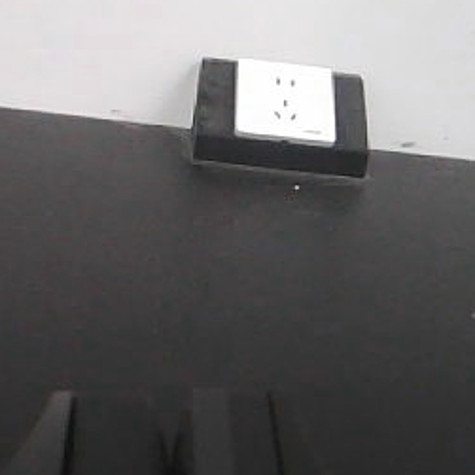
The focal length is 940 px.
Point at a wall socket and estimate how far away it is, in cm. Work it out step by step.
Position in the image: (282, 99)
Opposite edges: (235, 96), (333, 107)
Size in the image = sqrt((333 - 235)^2 + (107 - 96)^2) = 99 px
Actual size ≈ 8.4 cm
Depth = focal length * actual size / size in the image = 940 * 8.4 / 99 = 79.8 cm
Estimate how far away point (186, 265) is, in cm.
58.3
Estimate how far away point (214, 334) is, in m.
0.51
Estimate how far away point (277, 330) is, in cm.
51.9
